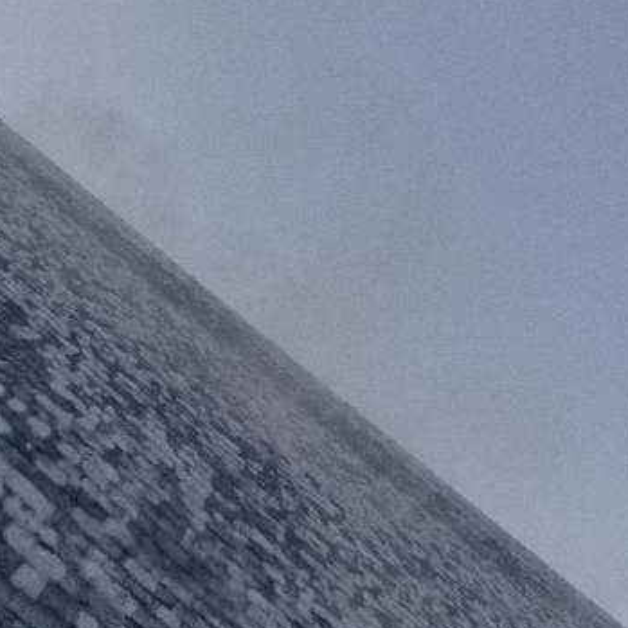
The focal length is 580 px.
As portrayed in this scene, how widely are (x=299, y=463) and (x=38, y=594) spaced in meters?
5.43

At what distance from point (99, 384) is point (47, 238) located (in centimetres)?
364

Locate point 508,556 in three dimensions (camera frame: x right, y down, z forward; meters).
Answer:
(3.89, 4.79, 12.99)

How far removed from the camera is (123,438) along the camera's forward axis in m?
7.46

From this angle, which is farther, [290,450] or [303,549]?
[290,450]

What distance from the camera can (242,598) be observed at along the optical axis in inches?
270

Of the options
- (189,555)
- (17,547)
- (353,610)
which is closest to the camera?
(17,547)

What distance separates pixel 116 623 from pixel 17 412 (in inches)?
95.5

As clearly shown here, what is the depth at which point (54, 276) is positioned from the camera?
30.3 ft

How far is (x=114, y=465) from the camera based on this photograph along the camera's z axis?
6988mm

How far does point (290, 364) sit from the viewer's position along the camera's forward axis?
1286cm

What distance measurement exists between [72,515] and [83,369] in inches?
94.0

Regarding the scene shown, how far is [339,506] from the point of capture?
9.95m

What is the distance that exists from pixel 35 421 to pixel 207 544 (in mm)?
2436

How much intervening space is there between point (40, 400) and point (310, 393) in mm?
6582

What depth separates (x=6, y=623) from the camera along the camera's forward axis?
190 inches

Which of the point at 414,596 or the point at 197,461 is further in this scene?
the point at 414,596

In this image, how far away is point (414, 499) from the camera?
40.2 ft

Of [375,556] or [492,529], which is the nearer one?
[375,556]

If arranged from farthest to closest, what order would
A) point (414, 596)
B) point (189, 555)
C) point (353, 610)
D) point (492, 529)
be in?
point (492, 529), point (414, 596), point (353, 610), point (189, 555)

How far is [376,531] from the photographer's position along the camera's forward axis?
33.3 ft

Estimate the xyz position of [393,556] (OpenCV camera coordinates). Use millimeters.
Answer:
(1183, 3690, 9863)

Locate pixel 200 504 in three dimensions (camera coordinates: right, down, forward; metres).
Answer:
(-1.45, 2.31, 7.59)
